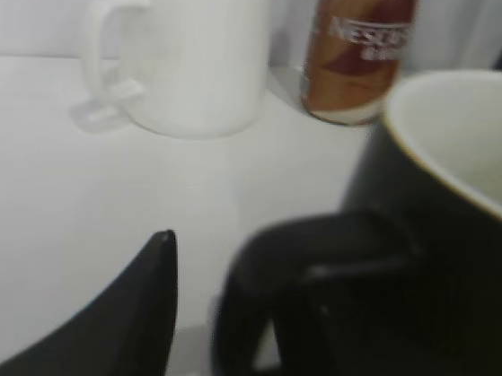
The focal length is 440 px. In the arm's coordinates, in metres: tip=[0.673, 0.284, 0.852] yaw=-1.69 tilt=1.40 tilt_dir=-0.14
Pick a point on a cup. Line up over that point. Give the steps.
Cup: at (195, 10)
Where the gripper would land: (213, 349)
Gap right in the picture ≈ -0.017 m
Gap up in the picture ≈ 0.133 m
Picture right, in the arm's axes = (cos(yaw), sin(yaw)) = (cos(-1.69), sin(-1.69)) = (-0.119, -0.993)
Picture up, in the arm's axes = (-sin(yaw), cos(yaw)) = (0.993, -0.119)
Move = gap right · picture right + gap up · picture up = -0.017 · (-0.119, -0.993) + 0.133 · (0.993, -0.119) = (0.134, 0.001) m
Target = tip + move = (0.673, 0.284) + (0.134, 0.001) = (0.807, 0.285) m
Length of the move = √(0.134² + 0.001²) = 0.134 m
Lined up before moving (within 0.02 m)? 0.134 ≥ 0.02, so no
